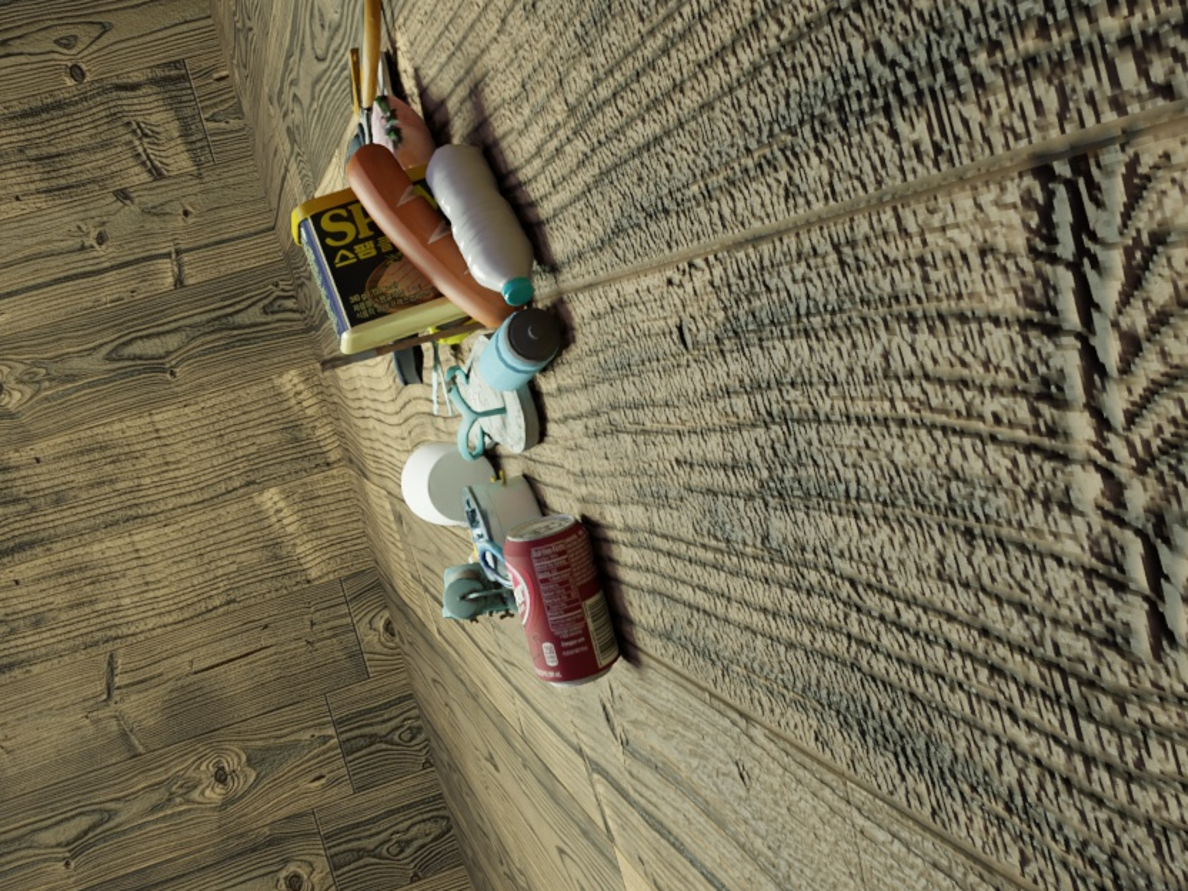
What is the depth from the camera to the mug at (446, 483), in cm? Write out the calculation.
Opposite edges: (456, 442), (412, 512)
Physical span parallel to the image plane ~ 7.8 cm
Span in the image = sqrt((456 - 412)**2 + (512 - 442)**2) = 83 px
Focal length ~ 1310 px
Depth = focal length * physical span / span in the image = 1310 * 7.8 / 83 = 123.1 cm
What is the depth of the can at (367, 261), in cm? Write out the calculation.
Opposite edges: (343, 190), (406, 339)
Physical span parallel to the image plane ~ 12.2 cm
Span in the image = sqrt((406 - 343)**2 + (339 - 190)**2) = 162 px
Depth = focal length * physical span / span in the image = 1310 * 12.2 / 162 = 98.7 cm
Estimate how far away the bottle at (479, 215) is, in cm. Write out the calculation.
Opposite edges: (443, 145), (524, 304)
Physical span parallel to the image plane ~ 12.0 cm
Span in the image = sqrt((524 - 443)**2 + (304 - 145)**2) = 178 px
Depth = focal length * physical span / span in the image = 1310 * 12.0 / 178 = 88.3 cm
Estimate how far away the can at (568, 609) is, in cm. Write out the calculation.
Opposite edges: (539, 518), (584, 682)
Physical span parallel to the image plane ~ 12.3 cm
Span in the image = sqrt((584 - 539)**2 + (682 - 518)**2) = 170 px
Depth = focal length * physical span / span in the image = 1310 * 12.3 / 170 = 94.8 cm
